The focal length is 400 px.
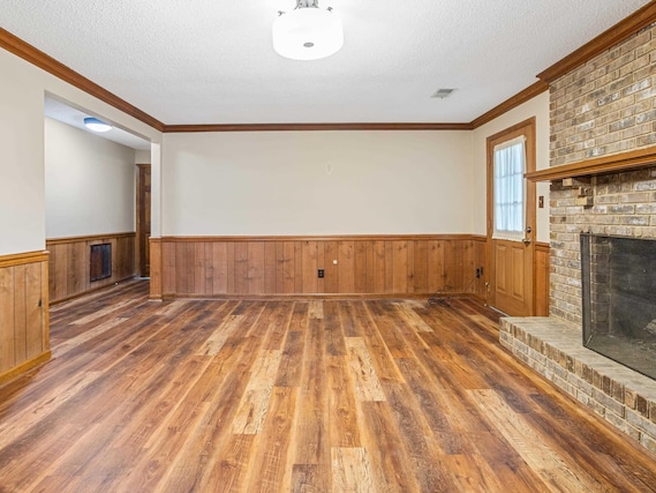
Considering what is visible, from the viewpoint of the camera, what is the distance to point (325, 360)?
10.2 feet

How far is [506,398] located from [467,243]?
11.1 feet

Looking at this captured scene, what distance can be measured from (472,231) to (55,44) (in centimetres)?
496

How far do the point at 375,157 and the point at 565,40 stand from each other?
2778 millimetres

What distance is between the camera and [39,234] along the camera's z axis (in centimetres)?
310

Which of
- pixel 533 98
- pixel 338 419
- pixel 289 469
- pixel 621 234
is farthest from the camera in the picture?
pixel 533 98

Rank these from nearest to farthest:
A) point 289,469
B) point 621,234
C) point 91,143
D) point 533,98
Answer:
point 289,469 < point 621,234 < point 533,98 < point 91,143

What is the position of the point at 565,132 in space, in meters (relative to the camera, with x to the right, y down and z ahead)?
(2.03, -0.98, 3.43)

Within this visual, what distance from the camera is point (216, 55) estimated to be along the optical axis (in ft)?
10.2

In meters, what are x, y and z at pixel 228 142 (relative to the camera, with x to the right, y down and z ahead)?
(-1.36, -1.43, 5.47)

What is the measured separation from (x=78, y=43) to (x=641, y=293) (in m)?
4.10

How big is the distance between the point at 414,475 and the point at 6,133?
3.30 meters

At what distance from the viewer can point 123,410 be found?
90.0 inches

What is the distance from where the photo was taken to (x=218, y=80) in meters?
3.65

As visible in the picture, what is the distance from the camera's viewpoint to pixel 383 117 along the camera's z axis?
506 centimetres

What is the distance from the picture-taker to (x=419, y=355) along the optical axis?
127 inches

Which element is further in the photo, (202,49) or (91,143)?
(91,143)

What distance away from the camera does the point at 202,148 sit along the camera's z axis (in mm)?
5490

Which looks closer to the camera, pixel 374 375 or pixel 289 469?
pixel 289 469

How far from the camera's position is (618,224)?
9.20 feet

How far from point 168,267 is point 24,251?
2.64 m

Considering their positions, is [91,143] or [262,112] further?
[91,143]

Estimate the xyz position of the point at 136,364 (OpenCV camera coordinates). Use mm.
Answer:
(-1455, 894, 3020)
